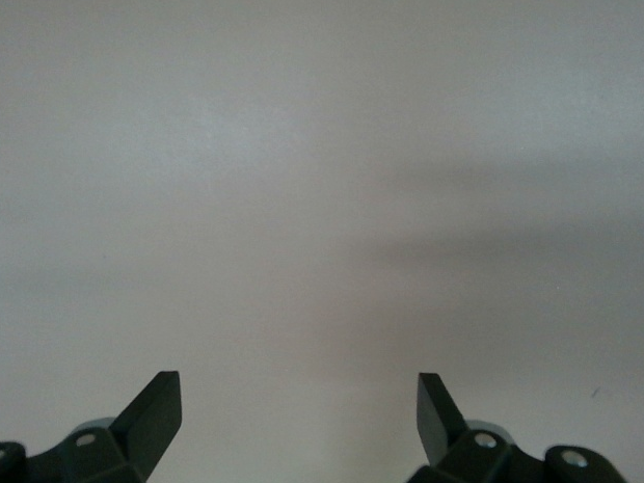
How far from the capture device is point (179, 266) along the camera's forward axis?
0.580 meters

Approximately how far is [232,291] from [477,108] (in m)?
0.415

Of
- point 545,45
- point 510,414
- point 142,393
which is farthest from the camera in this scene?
point 510,414

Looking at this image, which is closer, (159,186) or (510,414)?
(159,186)

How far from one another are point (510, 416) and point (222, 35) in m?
0.677

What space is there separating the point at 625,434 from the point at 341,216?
54.7 cm

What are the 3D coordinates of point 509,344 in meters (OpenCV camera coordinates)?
(0.273, 0.150, 0.580)

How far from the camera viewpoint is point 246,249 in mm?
569

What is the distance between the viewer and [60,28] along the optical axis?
1.708 ft

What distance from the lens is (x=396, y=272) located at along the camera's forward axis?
22.24 inches

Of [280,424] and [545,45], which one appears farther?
[280,424]

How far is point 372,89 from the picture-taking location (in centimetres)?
51.6

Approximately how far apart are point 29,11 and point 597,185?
2.536ft

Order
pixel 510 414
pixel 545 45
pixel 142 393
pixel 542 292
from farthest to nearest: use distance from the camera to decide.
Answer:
pixel 510 414
pixel 542 292
pixel 545 45
pixel 142 393

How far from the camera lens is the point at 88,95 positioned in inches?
21.11

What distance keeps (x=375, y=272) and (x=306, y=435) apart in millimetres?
287

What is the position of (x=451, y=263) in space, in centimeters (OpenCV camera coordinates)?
(18.0, 3.0, 55.8)

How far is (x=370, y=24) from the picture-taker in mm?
501

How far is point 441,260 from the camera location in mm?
558

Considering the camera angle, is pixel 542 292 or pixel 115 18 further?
pixel 542 292

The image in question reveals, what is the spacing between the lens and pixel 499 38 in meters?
0.497

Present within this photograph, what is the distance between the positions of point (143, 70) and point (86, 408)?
525 mm

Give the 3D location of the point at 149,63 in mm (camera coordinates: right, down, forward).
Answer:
(-226, -232, 524)
